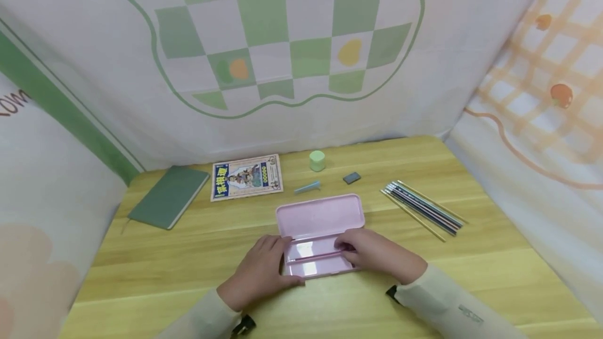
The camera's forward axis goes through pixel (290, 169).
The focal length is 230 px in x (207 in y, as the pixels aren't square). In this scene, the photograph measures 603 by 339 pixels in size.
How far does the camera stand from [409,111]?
25.47 inches

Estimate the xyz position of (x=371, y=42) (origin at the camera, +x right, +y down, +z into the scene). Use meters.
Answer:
(0.168, -0.291, 0.465)

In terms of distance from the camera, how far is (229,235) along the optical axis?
0.56m

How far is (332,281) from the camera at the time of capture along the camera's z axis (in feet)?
1.55

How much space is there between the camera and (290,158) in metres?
0.73

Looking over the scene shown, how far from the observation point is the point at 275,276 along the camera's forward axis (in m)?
0.42

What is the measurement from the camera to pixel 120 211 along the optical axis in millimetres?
636

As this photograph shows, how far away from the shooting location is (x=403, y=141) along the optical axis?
0.73 m

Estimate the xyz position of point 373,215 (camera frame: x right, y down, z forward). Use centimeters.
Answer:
(20.8, 12.8, 56.5)

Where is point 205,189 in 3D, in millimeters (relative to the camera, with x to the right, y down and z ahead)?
(-250, 67, 667)

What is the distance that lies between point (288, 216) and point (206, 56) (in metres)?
0.41

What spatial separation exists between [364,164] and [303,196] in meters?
0.22

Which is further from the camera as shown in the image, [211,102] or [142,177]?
[142,177]

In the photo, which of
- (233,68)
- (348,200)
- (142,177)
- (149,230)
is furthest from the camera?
(142,177)

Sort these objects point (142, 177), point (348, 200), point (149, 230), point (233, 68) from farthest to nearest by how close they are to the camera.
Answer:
point (142, 177)
point (149, 230)
point (348, 200)
point (233, 68)

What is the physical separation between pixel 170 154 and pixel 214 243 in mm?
322

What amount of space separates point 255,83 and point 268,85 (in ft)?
0.10

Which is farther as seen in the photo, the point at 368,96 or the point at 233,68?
the point at 368,96

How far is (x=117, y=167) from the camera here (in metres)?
0.66

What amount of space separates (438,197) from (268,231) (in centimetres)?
44.4

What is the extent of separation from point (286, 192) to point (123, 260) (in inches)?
16.98

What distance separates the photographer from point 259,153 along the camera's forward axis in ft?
2.38

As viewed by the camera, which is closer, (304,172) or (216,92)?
(216,92)
